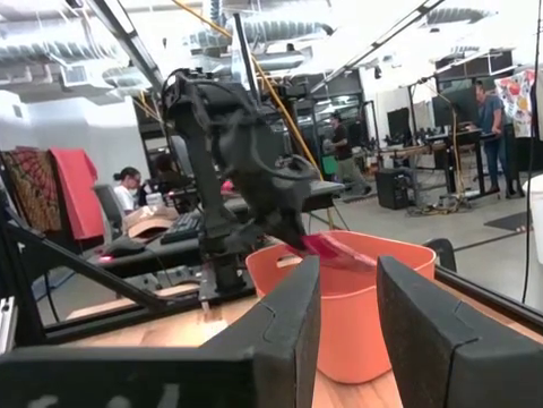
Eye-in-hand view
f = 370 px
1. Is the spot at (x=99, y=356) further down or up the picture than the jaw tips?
Down.
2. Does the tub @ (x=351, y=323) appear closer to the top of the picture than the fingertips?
No.
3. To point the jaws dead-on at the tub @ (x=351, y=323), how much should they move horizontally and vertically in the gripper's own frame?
Right by 1.0 inches, down by 8.1 inches.
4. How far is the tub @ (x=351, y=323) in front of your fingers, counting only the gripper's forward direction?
About 9.2 inches.
